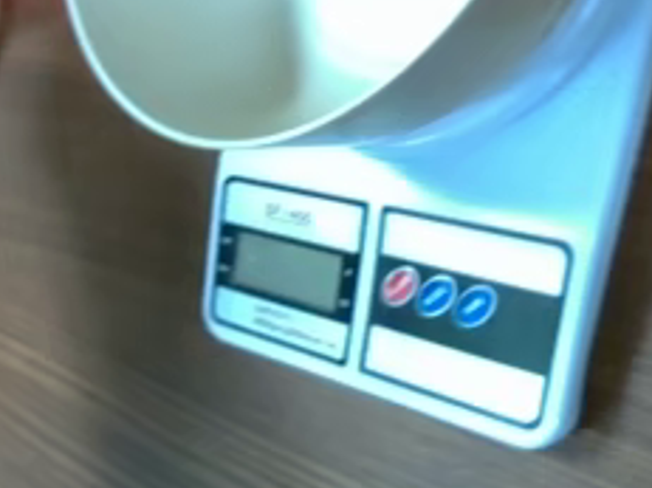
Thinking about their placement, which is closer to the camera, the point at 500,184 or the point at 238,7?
the point at 500,184

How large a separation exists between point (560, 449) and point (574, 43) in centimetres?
11.8

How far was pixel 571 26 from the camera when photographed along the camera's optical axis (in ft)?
0.799

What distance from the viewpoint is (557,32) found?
241 millimetres

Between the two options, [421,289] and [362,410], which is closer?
[421,289]

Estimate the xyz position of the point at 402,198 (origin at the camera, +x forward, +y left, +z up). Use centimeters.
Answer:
(29.0, -2.4, 1.4)

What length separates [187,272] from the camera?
1.261 ft

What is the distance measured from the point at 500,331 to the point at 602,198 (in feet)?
0.159

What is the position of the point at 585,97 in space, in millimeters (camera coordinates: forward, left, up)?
(254, -72, 40)

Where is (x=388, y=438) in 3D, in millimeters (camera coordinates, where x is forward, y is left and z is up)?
(312, -22, -68)

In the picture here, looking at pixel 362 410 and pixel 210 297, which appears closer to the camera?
pixel 362 410

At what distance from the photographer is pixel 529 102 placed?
0.259m

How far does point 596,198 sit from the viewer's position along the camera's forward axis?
0.819ft

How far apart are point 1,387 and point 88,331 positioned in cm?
7.7

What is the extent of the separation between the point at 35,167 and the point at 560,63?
0.296 meters

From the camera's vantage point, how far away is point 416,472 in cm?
30.4

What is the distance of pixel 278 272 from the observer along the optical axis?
326 mm

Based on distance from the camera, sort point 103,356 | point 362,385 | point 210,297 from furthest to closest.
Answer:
point 103,356 > point 210,297 > point 362,385

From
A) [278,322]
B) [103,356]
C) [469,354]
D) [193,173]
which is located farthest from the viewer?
[103,356]

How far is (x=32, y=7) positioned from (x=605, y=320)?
1.118 ft

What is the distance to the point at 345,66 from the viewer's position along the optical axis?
288 mm

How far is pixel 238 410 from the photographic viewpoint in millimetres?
359

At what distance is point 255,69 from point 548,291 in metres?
0.114
